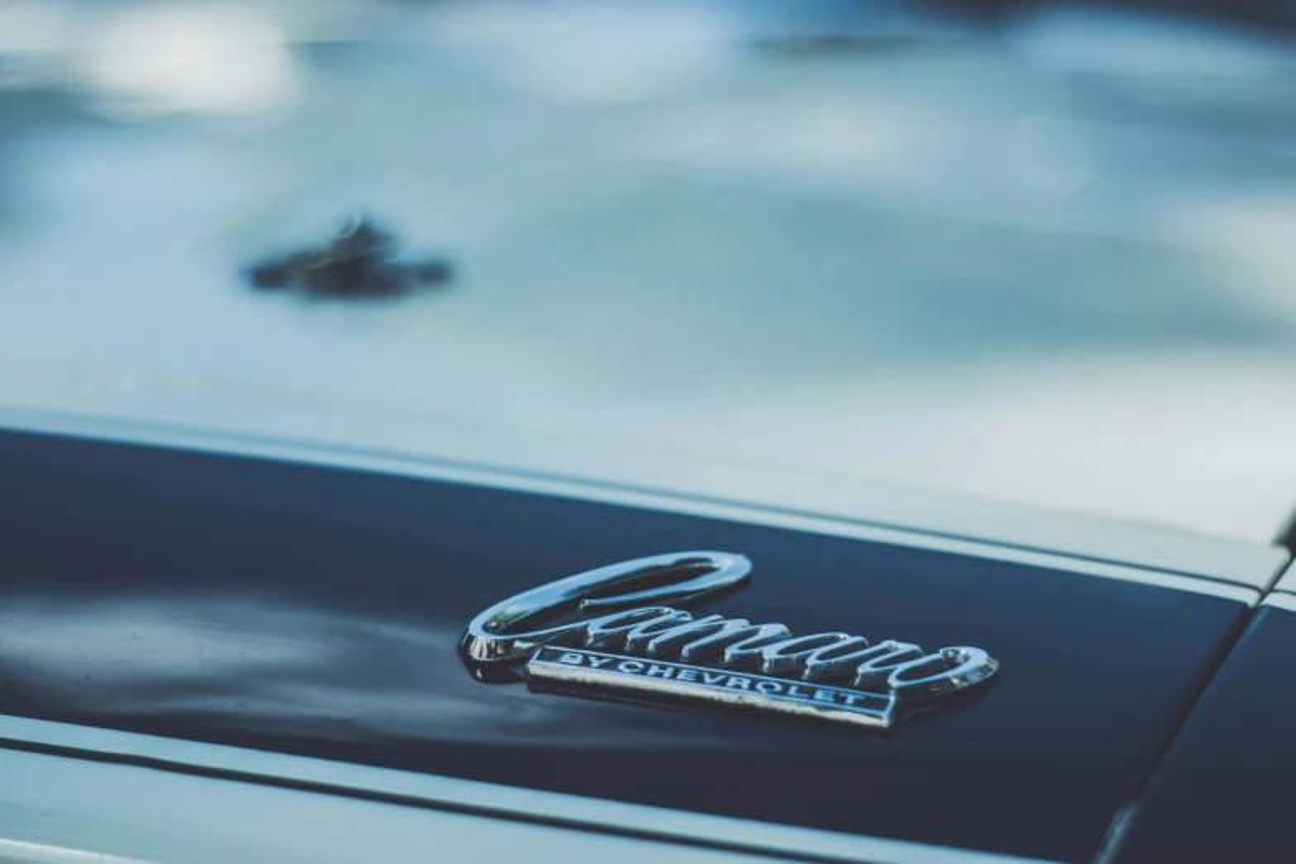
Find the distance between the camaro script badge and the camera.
65 centimeters
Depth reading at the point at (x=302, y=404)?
78 centimeters
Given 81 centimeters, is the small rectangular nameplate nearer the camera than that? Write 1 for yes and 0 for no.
1
